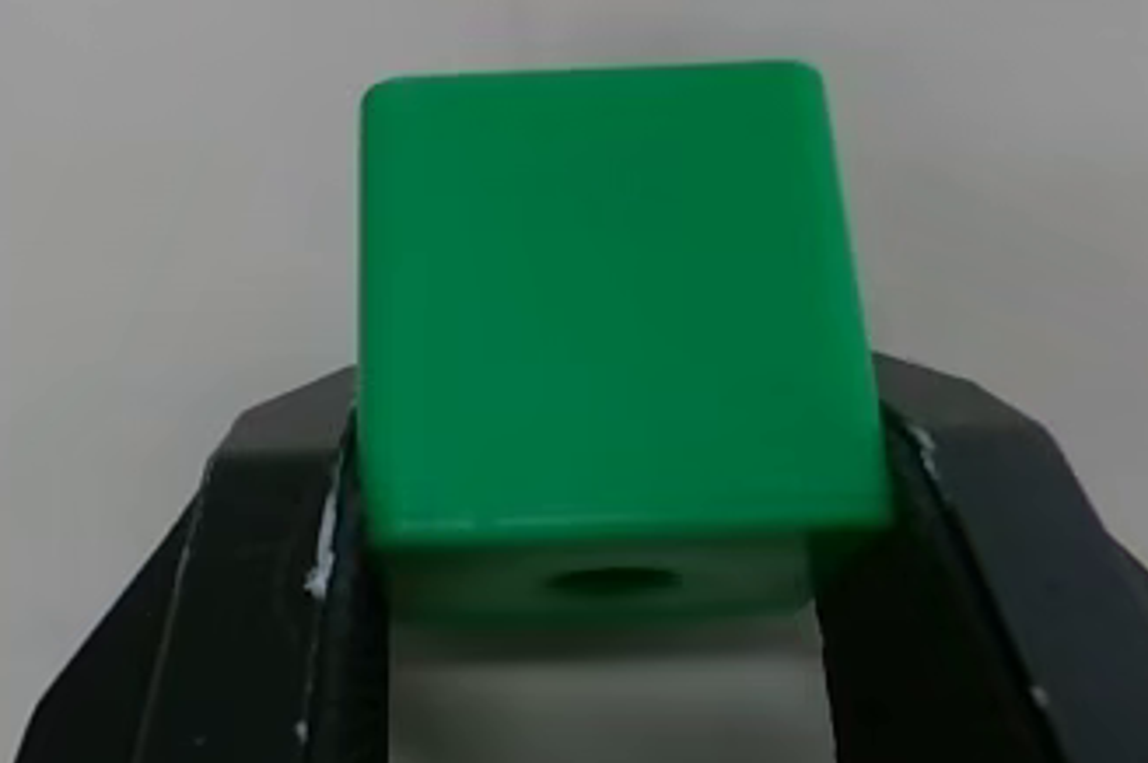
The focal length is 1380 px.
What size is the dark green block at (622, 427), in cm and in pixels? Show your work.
Real size: about 3.4 cm
Edges: (606, 71), (631, 624)
Size in pixels = sqrt((631 - 606)^2 + (624 - 71)^2) = 554 px
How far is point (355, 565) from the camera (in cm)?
7.2
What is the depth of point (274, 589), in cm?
6.8
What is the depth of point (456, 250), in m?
0.078
